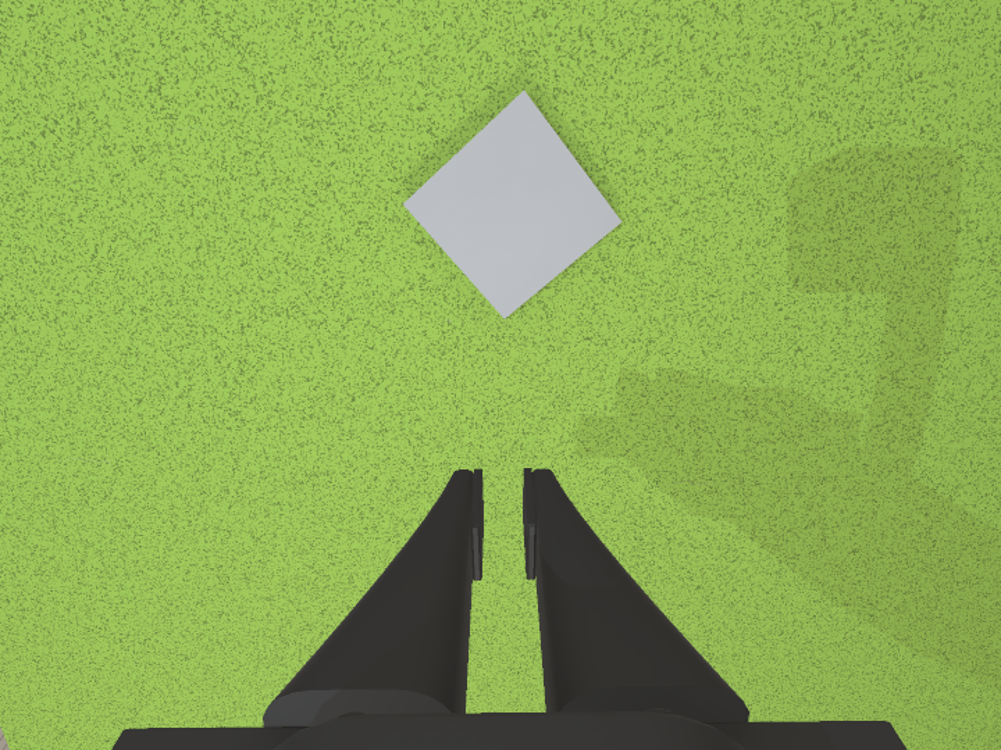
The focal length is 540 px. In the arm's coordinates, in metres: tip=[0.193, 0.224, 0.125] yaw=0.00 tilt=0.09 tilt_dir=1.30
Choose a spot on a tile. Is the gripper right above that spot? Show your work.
Tile: at (513, 207)
Spot straight below the gripper: (493, 312)
Gap right in the picture ≈ 0.010 m
Gap up in the picture ≈ 0.050 m
Picture right, in the arm's axes = (cos(yaw), sin(yaw)) = (cos(0.00), sin(0.00)) = (1.000, 0.000)
Picture up, in the arm's axes = (-sin(yaw), cos(yaw)) = (0.000, 1.000)
Move = gap right · picture right + gap up · picture up = 0.010 · (1.000, 0.000) + 0.050 · (0.000, 1.000) = (0.010, 0.050) m
New position = tip + move = (0.193, 0.224) + (0.010, 0.050) = (0.203, 0.274) m
Distance to move = √(0.010² + 0.050²) = 0.051 m
Lined up (within 0.02 m)? 0.051 ≥ 0.02, so no
